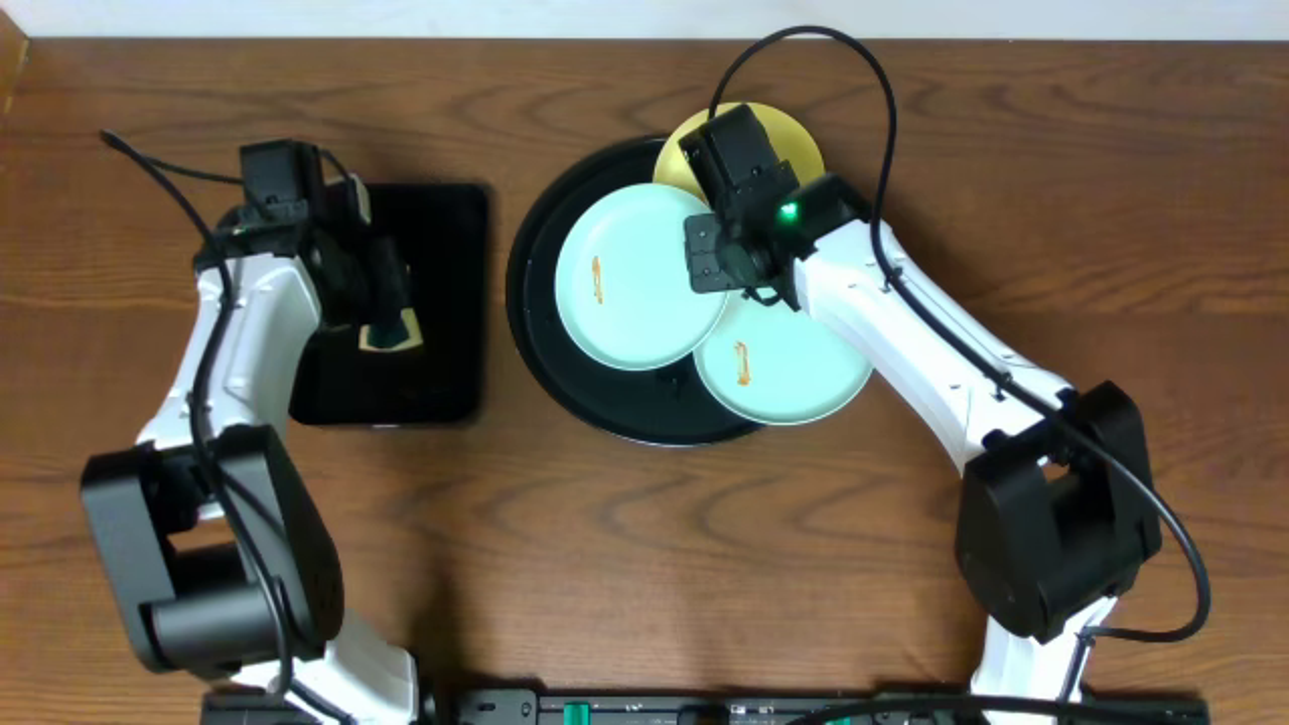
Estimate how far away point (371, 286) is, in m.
0.786
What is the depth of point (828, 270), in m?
0.565
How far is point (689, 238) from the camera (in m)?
0.773
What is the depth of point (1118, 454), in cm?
46.7
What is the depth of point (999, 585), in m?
0.500
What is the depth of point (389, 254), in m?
0.793
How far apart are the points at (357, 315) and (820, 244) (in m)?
0.421
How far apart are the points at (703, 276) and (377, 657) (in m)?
0.389
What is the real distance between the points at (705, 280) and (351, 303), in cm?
29.4
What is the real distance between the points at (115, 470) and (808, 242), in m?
0.405
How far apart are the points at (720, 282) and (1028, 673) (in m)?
0.375
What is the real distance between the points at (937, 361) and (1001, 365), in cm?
3.3
